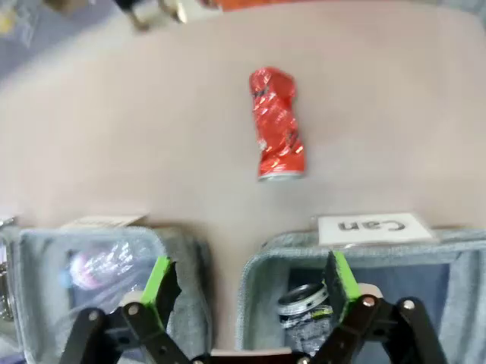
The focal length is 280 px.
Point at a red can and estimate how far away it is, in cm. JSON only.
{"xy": [277, 125], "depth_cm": 28.2}
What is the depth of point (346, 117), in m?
0.30
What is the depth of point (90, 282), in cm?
34.9
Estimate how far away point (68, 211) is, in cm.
38.9
